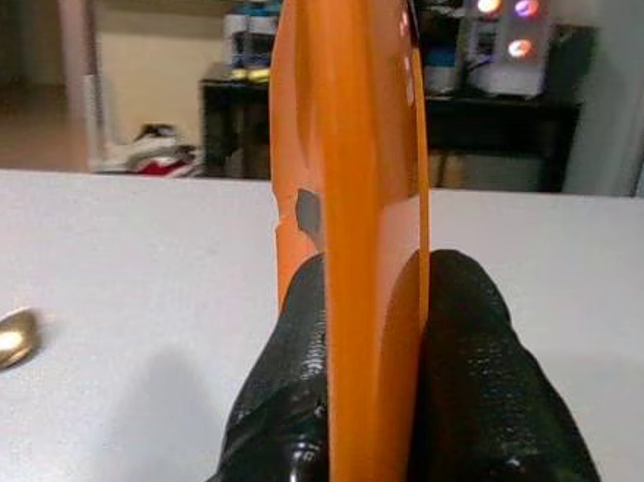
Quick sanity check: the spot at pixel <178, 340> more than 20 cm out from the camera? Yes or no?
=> Yes.
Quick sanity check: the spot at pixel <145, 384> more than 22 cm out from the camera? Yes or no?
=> Yes.
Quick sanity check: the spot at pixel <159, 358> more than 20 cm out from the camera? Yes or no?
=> Yes.
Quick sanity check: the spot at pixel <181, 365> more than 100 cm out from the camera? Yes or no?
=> No.
